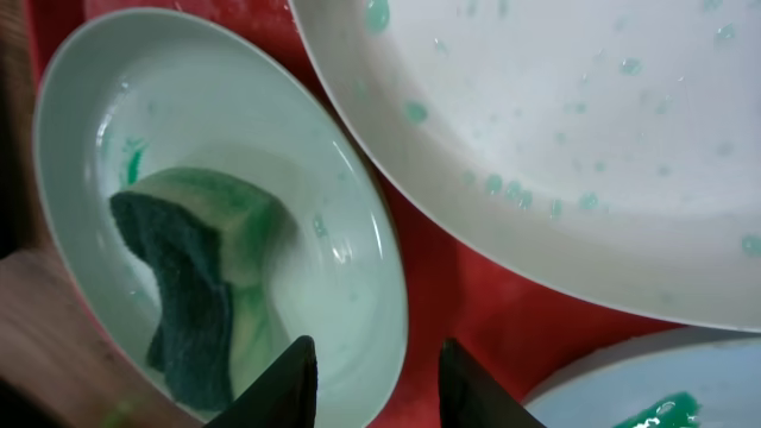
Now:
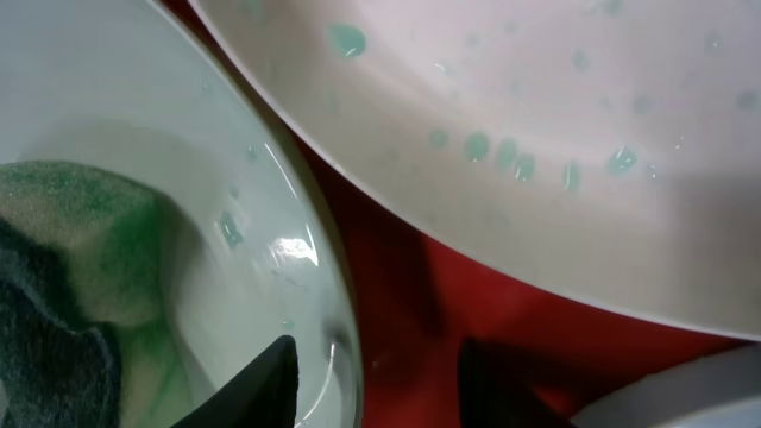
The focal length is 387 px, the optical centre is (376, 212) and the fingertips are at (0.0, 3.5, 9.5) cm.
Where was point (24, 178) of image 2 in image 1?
[188, 181]
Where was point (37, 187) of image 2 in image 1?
[199, 188]
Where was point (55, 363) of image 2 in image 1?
[196, 307]
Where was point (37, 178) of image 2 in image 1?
[197, 181]
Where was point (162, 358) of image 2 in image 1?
[257, 313]
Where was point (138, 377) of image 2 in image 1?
[242, 325]
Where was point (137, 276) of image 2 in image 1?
[252, 252]
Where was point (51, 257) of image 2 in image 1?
[213, 235]
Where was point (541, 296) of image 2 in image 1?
[531, 286]
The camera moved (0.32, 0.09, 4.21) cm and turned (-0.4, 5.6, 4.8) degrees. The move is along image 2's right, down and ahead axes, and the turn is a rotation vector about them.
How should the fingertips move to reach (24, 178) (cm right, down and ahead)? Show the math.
In image 1: (188, 181)
Lens distortion: small
With the camera's turn undone = (188, 181) rotated by (0.4, -5.6, -4.8) degrees = (136, 195)
Parallax in x = 136 - 24 = 112 px
Pixels from centre = 136 - 376 = -240 px
Depth = (focal length · move right - pixels from centre · move ahead) / parallax = (387 · 0.32 - (-240) · 4.21) / 112 = (123.84 - (-1010.4)) / 112 = 1134.24 / 112 = 10.1 cm
Right of the camera = (x - centre x) · depth / focal length = (24 - 376) · 10.1 / 387 = -9.2 cm
Down from the camera = (y - centre y) · depth / focal length = (178 - 212) · 10.1 / 387 = -0.9 cm
Offset = (right, down, depth) - fingertips = (-9.2, -0.9, 10.1) - (0.0, 3.5, 9.5) = (-9.2, -4.4, 0.6) cm
If I closed now, would that point be between the fingertips? no
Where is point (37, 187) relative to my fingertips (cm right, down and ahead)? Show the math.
In image 1: (199, 188)
Lens distortion: small
With the camera's turn undone = (199, 188) rotated by (0.4, -5.6, -4.8) degrees = (149, 201)
Parallax in x = 149 - 37 = 112 px
Pixels from centre = 149 - 376 = -227 px
Depth = (focal length · move right - pixels from centre · move ahead) / parallax = (387 · 0.32 - (-227) · 4.21) / 112 = (123.84 - (-955.67)) / 112 = 1079.51 / 112 = 9.6 cm
Right of the camera ≈ -8.6 cm
Down from the camera ≈ -0.6 cm
Offset = (right, down, depth) - fingertips = (-8.6, -0.6, 9.6) - (0.0, 3.5, 9.5) = (-8.6, -4.1, 0.1) cm
If I closed now, would that point be between the fingertips? no
